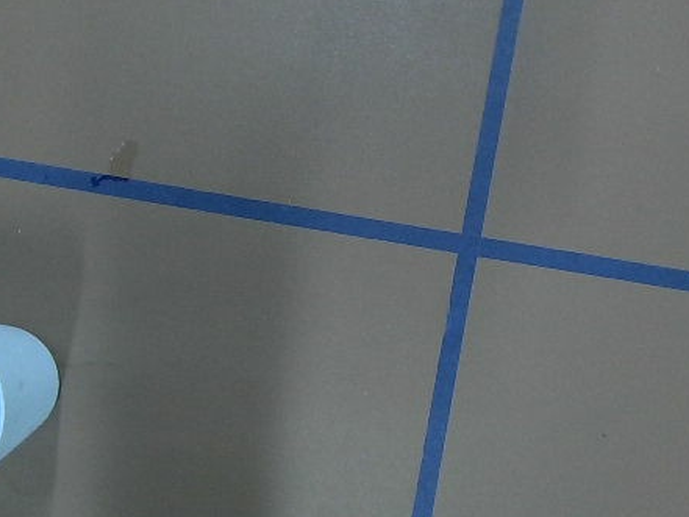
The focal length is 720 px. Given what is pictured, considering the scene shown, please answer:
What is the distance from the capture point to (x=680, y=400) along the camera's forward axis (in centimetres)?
36.5

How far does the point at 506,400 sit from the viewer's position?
36.4 cm

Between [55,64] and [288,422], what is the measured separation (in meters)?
0.216

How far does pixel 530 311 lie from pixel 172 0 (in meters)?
0.239

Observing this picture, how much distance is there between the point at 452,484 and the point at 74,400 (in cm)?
19.7

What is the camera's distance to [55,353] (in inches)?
14.26

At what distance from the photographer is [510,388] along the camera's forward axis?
0.364 m

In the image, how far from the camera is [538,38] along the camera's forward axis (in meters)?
0.370

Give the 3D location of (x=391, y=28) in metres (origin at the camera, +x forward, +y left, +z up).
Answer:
(0.369, -0.024, 0.116)

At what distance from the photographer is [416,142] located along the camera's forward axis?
368mm

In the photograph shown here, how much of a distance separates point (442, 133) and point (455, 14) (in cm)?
6.0

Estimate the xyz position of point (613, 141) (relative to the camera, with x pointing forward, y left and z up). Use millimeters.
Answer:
(369, -136, 59)

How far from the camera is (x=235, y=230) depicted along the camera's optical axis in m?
0.365

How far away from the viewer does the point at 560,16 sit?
37.1 centimetres

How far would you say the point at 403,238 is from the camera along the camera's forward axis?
1.202ft

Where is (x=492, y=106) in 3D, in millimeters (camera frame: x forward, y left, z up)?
(369, -75, 76)

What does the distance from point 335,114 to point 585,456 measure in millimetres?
215

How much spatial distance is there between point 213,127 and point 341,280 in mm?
101
